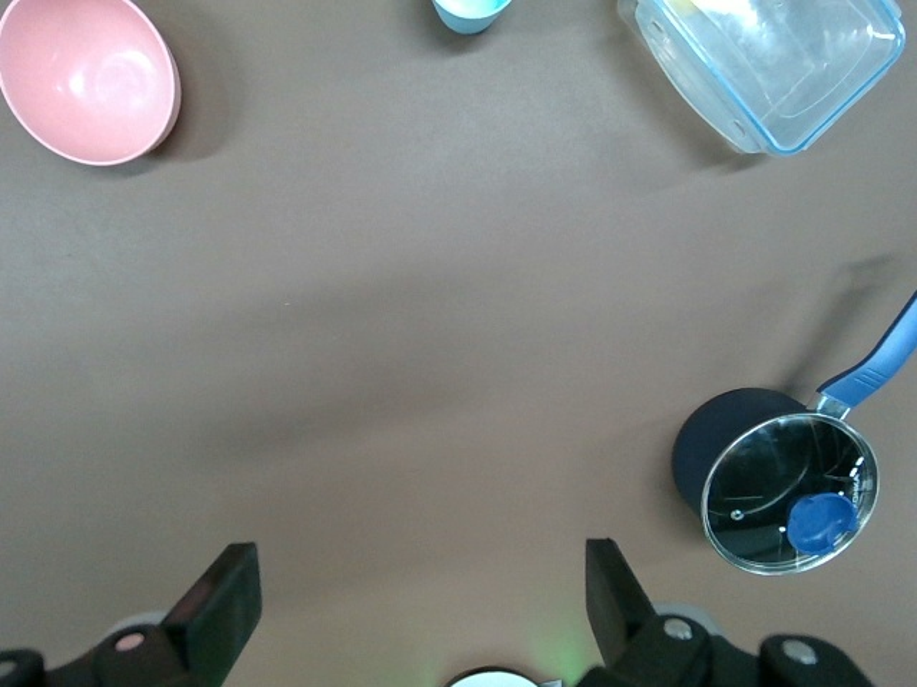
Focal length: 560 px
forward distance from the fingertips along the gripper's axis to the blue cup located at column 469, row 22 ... 31.4 centimeters
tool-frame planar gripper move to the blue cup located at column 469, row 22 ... Right: 2.0 centimeters / up: 28.6 centimeters
